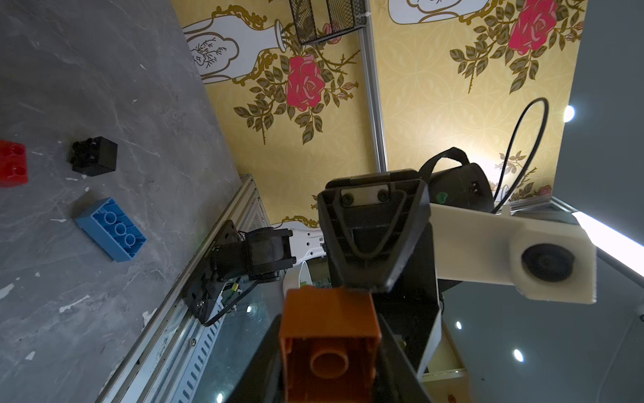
Operator: Say whether pixel (x=188, y=80) is located less than 120 centimetres from the camera that shot this.
Robot: Yes.
Operator: Work out how far the orange-brown brick at (x=329, y=341) is from the camera's viewpoint. Report lengths in centimetres.
Robot: 8.0 centimetres.
Operator: How far is it from the orange-brown brick at (x=329, y=341) over to pixel (x=312, y=80)? Report lengths in centimetres.
Robot: 64.8 centimetres.
Operator: How distant is pixel (x=293, y=144) from pixel (x=443, y=35)? Report lengths in centimetres.
Robot: 46.4 centimetres.
Operator: What's the distance from my viewpoint to pixel (x=383, y=56)? Report lengths in centimetres.
Robot: 59.3 centimetres.
Operator: Let me know the depth of pixel (x=293, y=144). Report lengths in centimetres.
Robot: 69.9 centimetres.
